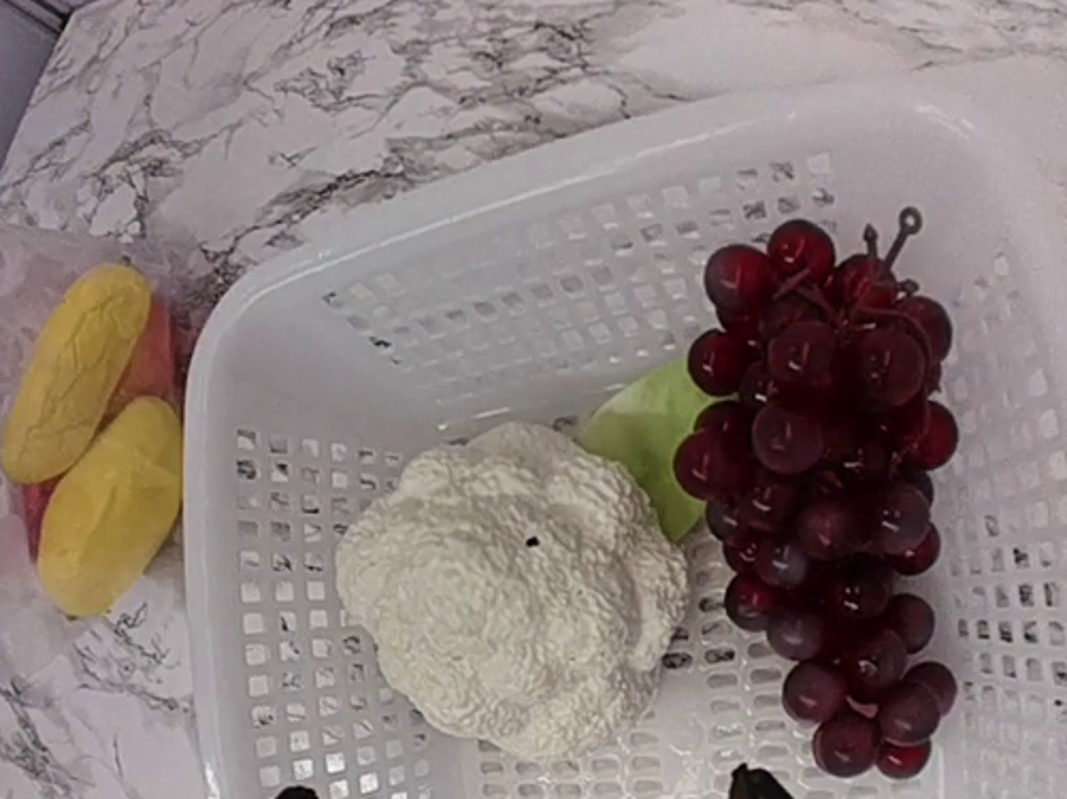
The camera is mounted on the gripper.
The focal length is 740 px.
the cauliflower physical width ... 4.0 inches
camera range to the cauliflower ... 8.1 inches
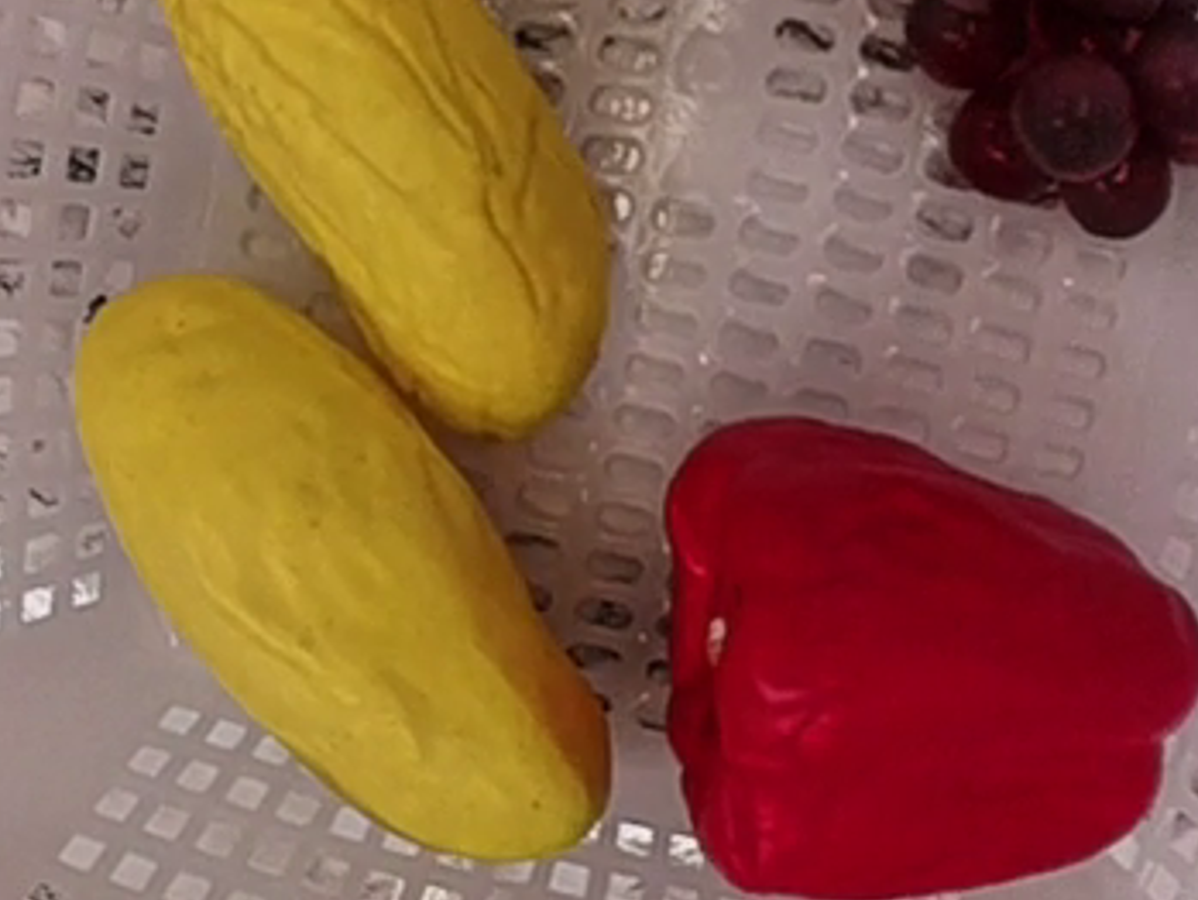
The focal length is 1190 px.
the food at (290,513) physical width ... 2.0 inches
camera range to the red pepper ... 6.0 inches
